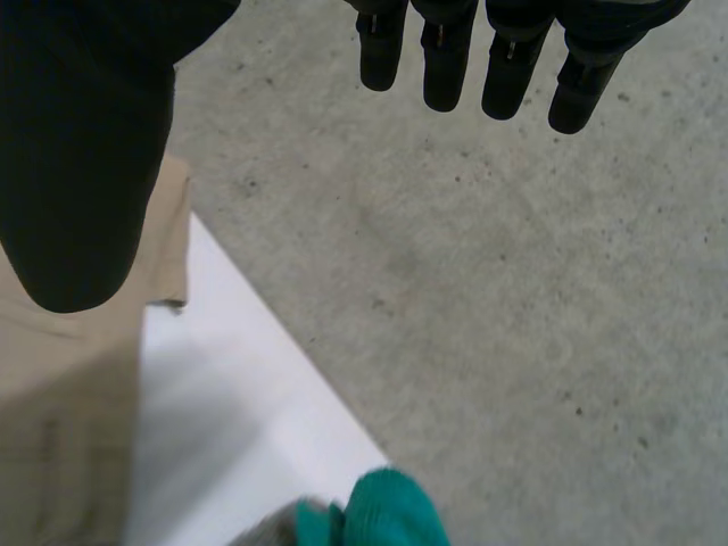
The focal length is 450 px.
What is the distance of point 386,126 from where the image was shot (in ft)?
1.63

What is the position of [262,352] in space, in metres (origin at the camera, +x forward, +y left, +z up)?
(0.440, 0.096, -0.081)

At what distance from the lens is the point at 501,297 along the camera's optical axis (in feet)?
1.62

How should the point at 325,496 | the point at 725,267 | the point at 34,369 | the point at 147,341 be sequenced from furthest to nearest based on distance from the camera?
the point at 725,267, the point at 325,496, the point at 147,341, the point at 34,369

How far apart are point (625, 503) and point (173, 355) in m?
0.50

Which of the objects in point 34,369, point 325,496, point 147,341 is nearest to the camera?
point 34,369

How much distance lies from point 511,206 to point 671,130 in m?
0.18

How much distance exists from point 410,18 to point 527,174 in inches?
8.30

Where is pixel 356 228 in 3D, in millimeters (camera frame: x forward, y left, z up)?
(510, 4, 47)

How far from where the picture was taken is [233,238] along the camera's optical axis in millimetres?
532

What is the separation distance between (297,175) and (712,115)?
0.44 m

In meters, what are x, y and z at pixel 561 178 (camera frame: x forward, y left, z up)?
(0.475, -0.214, 0.097)

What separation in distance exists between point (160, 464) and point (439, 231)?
35.4 cm

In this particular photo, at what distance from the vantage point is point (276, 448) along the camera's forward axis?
34.8 centimetres

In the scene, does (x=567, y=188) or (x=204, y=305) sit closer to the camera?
(x=204, y=305)

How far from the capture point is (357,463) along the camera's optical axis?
1.479 ft

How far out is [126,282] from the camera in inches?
13.00

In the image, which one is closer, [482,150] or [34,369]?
[34,369]

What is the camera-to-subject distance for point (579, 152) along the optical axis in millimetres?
470

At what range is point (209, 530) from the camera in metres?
0.24

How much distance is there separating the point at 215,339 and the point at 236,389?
0.161 ft

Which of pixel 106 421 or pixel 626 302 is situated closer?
pixel 106 421

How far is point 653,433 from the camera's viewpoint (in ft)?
1.58
